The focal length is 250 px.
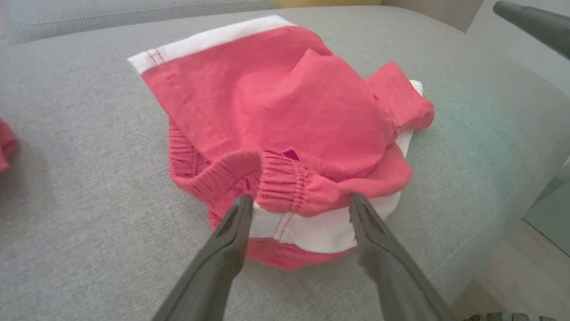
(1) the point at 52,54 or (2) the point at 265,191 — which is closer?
(2) the point at 265,191

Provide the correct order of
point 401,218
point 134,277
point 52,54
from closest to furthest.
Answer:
point 134,277
point 401,218
point 52,54

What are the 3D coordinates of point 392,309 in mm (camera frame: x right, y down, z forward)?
(28, 39, 60)

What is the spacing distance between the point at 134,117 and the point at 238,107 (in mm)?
102

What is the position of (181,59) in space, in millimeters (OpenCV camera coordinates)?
(-65, -63, 165)

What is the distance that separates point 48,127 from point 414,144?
313mm

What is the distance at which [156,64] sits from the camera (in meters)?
0.156

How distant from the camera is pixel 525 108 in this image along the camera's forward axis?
34.5 cm

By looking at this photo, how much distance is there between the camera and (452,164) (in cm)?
24.0

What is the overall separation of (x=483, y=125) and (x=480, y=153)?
0.055 meters

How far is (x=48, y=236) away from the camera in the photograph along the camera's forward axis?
145 millimetres

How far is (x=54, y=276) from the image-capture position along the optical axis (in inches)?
5.21

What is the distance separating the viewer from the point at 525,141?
11.79 inches

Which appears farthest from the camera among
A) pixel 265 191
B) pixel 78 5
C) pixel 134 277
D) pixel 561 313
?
pixel 561 313

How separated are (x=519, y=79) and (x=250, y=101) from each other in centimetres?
50.1

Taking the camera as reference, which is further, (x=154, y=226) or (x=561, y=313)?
(x=561, y=313)

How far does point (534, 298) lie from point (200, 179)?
0.871 metres

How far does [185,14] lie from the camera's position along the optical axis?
543 mm

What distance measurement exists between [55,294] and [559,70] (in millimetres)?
1100

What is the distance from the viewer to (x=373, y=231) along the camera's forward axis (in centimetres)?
7.9

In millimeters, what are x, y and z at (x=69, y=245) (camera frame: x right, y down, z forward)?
(-125, 49, 143)

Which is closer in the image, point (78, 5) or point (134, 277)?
point (134, 277)

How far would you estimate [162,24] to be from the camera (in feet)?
1.167
